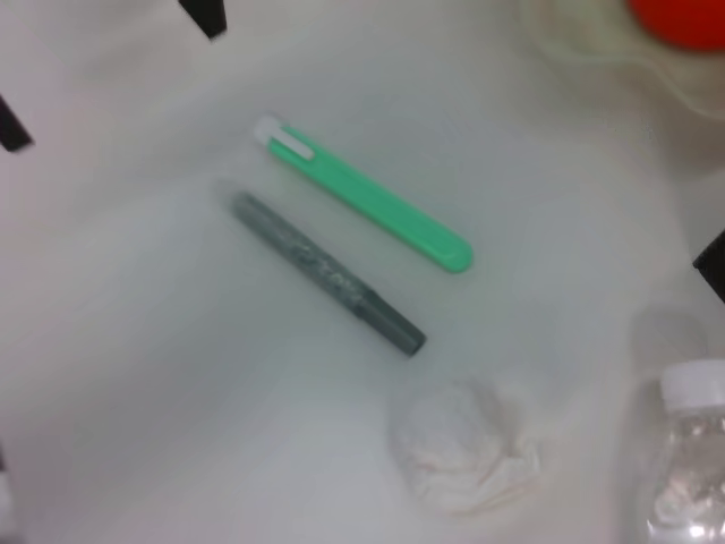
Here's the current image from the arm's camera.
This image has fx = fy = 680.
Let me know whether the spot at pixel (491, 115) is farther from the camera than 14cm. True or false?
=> True.
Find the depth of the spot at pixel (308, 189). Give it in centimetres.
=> 34.3cm.
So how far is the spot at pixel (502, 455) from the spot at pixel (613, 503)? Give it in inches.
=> 1.8in.
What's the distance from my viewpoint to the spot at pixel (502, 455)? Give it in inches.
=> 11.4in.
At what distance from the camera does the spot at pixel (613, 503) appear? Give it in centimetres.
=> 27.9cm.
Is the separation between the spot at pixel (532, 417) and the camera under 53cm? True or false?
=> True.
